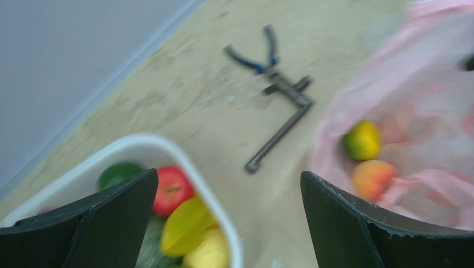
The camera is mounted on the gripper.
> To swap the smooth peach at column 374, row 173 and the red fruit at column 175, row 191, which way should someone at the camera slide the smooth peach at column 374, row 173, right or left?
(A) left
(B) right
(A)
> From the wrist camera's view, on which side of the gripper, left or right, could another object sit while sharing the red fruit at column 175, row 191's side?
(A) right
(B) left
(B)
